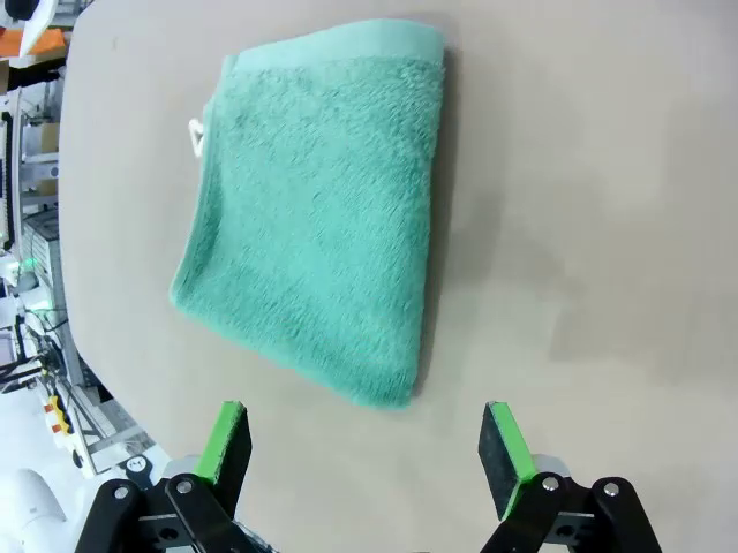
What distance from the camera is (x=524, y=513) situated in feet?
0.254

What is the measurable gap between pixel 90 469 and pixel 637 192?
7.059 ft

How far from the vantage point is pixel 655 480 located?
150 mm

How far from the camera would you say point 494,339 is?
0.620 ft

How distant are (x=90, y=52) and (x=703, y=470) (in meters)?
0.746

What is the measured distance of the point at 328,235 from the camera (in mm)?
214

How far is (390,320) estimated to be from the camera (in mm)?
199

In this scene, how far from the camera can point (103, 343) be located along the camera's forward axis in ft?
1.720

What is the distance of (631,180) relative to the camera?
0.461 ft

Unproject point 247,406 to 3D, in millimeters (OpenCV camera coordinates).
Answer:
(-100, 98, 319)

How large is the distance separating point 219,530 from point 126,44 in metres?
0.489

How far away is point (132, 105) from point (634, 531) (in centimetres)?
48.4

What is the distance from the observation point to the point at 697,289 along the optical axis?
0.431ft

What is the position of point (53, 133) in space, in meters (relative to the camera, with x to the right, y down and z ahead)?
(-2.705, -1.305, 2.649)

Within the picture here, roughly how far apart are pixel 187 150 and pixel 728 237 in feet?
1.163

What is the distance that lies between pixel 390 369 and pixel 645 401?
0.406ft

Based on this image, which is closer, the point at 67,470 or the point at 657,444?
the point at 657,444

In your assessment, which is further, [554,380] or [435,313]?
[435,313]

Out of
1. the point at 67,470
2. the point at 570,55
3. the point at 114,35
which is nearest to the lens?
the point at 570,55

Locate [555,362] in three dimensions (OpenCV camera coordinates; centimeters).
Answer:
(8.3, 3.5, 17.3)

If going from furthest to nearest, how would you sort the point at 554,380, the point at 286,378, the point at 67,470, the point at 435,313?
the point at 67,470 → the point at 286,378 → the point at 435,313 → the point at 554,380

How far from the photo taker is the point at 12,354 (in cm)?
161.5
